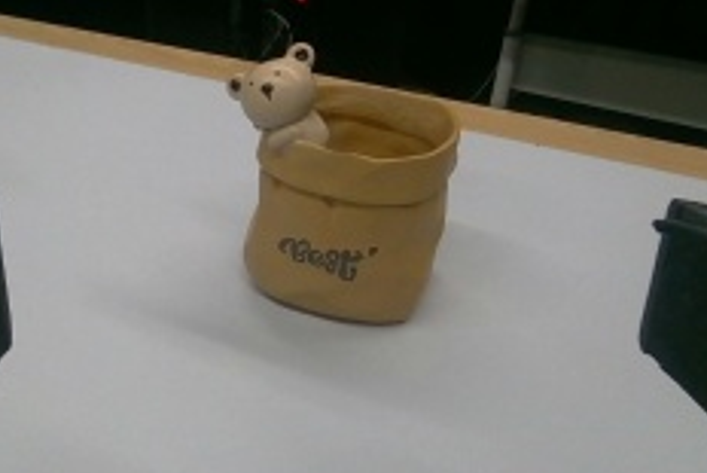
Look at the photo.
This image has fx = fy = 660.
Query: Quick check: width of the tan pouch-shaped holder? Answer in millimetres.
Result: Approx. 71 mm.
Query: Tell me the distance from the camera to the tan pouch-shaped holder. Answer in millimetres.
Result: Approx. 240 mm.
